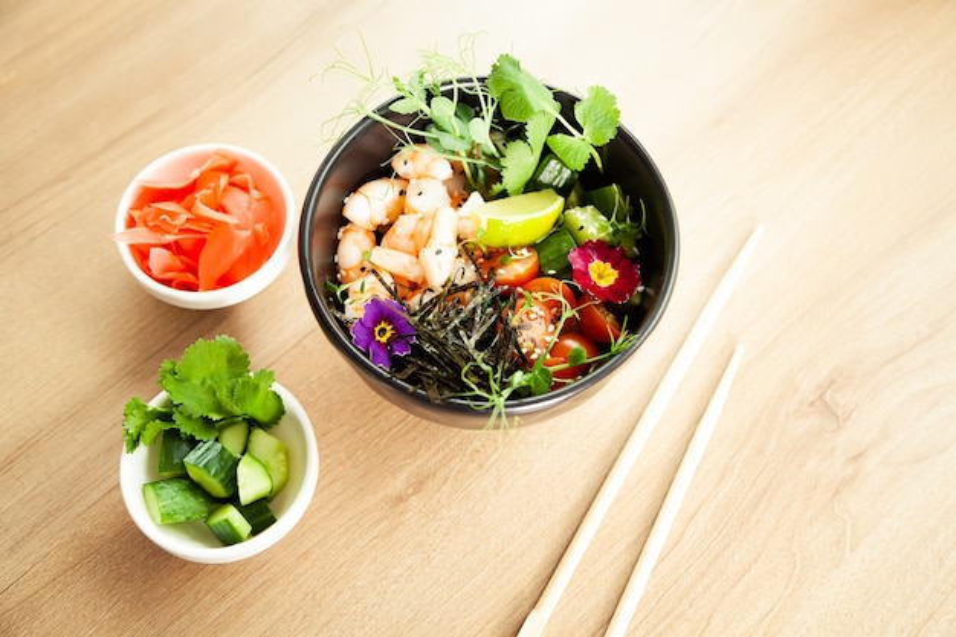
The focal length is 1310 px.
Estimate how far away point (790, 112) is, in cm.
68.4
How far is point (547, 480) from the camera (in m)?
0.605
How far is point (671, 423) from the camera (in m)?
0.619
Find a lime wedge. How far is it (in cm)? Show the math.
Position in the image: (518, 219)
Endpoints: (478, 231), (564, 203)
Size in pixels = sqrt((564 - 478)**2 + (231 - 203)**2) = 90 px
Real size ~ 3.9 cm
Distance from the camera = focal length * real size / size in pixels = 1310 * 3.9 / 90 = 56.8 cm
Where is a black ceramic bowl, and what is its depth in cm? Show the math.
Position in the image: (373, 162)
Endpoints: (300, 254), (675, 275)
Size in pixels = sqrt((675 - 300)**2 + (275 - 254)**2) = 376 px
Real size ~ 16.0 cm
Distance from the camera = focal length * real size / size in pixels = 1310 * 16.0 / 376 = 55.7 cm
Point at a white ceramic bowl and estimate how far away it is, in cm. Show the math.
Position in the image: (196, 530)
Endpoints: (133, 521), (318, 463)
Size in pixels = sqrt((318 - 133)**2 + (521 - 463)**2) = 194 px
Real size ~ 8.2 cm
Distance from the camera = focal length * real size / size in pixels = 1310 * 8.2 / 194 = 55.4 cm
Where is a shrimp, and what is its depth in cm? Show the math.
Position in the image: (440, 248)
Endpoints: (432, 286), (448, 208)
Size in pixels = sqrt((448 - 432)**2 + (286 - 208)**2) = 80 px
Real size ~ 3.4 cm
Distance from the camera = focal length * real size / size in pixels = 1310 * 3.4 / 80 = 55.7 cm
